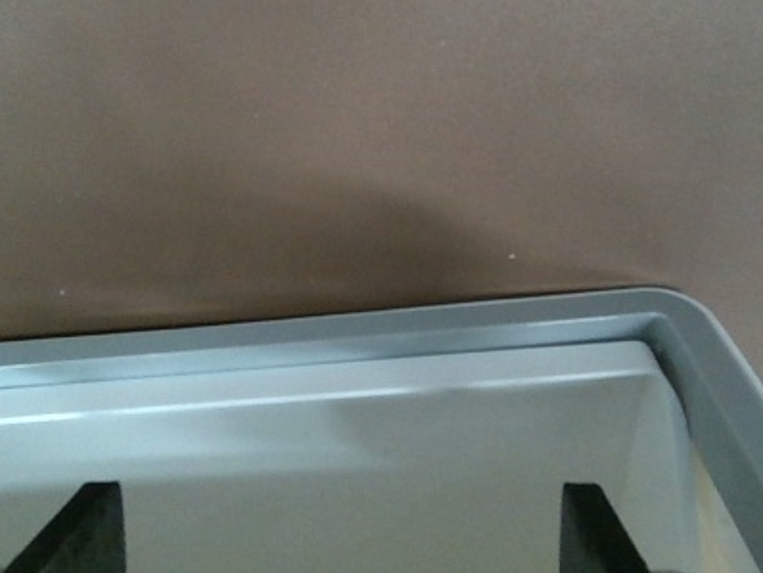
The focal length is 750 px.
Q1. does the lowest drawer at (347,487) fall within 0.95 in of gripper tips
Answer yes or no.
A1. no

